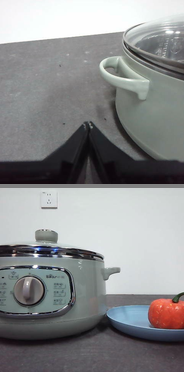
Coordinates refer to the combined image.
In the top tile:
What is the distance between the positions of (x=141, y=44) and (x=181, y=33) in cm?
8.6

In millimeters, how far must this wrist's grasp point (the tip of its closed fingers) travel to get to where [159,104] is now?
91

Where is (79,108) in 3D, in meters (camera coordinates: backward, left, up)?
(-0.339, 0.025, -0.033)

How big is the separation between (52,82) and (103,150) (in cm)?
36.1

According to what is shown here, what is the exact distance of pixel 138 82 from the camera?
0.606ft

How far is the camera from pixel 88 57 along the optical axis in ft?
1.80

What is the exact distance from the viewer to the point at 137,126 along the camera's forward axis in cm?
22.7

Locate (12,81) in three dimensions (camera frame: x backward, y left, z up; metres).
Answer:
(-0.442, 0.204, 0.028)

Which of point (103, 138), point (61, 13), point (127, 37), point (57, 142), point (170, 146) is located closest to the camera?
point (103, 138)

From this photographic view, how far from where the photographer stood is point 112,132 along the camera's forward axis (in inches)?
11.22

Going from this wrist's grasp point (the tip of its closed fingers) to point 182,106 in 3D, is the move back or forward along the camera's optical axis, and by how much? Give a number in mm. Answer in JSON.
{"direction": "forward", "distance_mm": 34}

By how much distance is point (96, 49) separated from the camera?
0.60 m

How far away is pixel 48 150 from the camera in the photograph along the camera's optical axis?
0.856 feet

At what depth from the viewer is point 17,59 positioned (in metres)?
0.56

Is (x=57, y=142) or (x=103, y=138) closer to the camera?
(x=103, y=138)

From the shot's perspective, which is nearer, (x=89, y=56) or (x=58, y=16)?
(x=89, y=56)

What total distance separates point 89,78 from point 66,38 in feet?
1.17

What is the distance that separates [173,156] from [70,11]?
0.65 metres

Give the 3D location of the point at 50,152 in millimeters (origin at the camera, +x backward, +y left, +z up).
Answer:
(-258, 61, -90)

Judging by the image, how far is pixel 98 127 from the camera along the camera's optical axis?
0.971ft

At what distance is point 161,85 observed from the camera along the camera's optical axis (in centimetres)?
17.4

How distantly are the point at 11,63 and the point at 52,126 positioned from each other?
1.088 feet

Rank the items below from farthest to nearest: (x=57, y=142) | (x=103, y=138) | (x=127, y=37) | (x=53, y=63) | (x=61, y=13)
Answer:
(x=61, y=13), (x=53, y=63), (x=57, y=142), (x=127, y=37), (x=103, y=138)

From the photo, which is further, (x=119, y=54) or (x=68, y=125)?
(x=119, y=54)

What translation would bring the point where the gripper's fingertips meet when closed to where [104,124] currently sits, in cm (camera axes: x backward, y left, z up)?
(-16.8, -2.4, -3.0)

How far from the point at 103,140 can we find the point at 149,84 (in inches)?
4.24

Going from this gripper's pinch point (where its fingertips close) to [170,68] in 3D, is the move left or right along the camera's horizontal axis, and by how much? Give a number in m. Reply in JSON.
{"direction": "right", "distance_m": 0.076}
